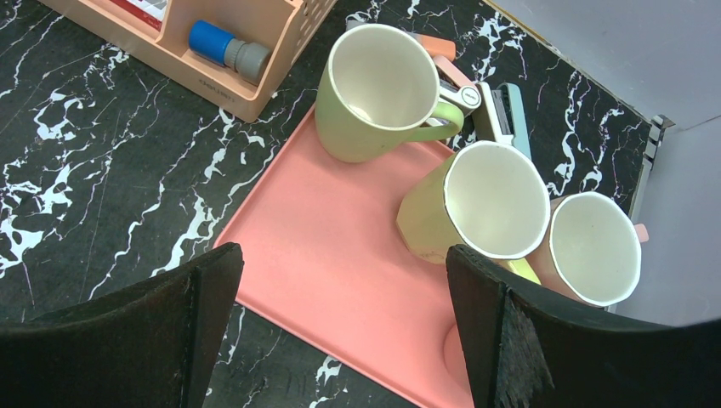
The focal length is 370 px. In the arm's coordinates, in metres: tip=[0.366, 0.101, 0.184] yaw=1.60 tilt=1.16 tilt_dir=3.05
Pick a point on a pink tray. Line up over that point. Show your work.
Pink tray: at (298, 204)
Spot straight below the gripper: (295, 280)
Error right in the image ≈ 0.000 m
Error up in the image ≈ 0.064 m
Image right, in the arm's axes = (cos(yaw), sin(yaw)) = (cos(1.60), sin(1.60)) = (-0.029, 1.000)
Image up, in the arm's axes = (-sin(yaw), cos(yaw)) = (-1.000, -0.029)
Move = error right * image right + error up * image up = 0.000 * (-0.029, 1.000) + 0.064 * (-1.000, -0.029) = (-0.064, -0.002) m
New position = tip + move = (0.366, 0.101) + (-0.064, -0.002) = (0.302, 0.099) m
Distance to move = sqrt((-0.064)^2 + (-0.002)^2) = 0.064 m
Lined up before moving (within 0.02 m)? 0.064 >= 0.02, so no
